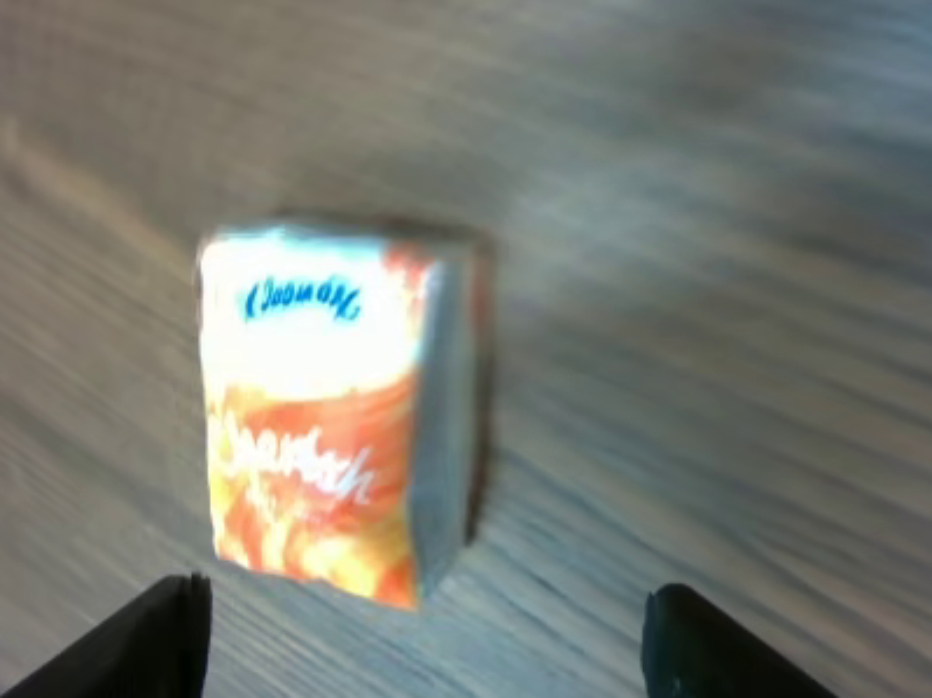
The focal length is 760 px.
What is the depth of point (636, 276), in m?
0.146
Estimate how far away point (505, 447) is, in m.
0.164
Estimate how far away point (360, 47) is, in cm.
15.4
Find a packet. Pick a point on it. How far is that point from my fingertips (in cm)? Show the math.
Where the fingertips would meet: pixel (426, 620), depth ≈ 9.5 cm
Packet: pixel (337, 311), depth ≈ 13.6 cm
Ahead = object depth − fingertip depth = 13.6 − 9.5 = 4.1 cm
Right of the fingertips ≈ -1.6 cm
Down from the fingertips ≈ -4.0 cm
Straight-line distance = √(ahead² + right² + down²) = √(4.1² + (-1.6)² + (-4.0)²) = 5.9 cm
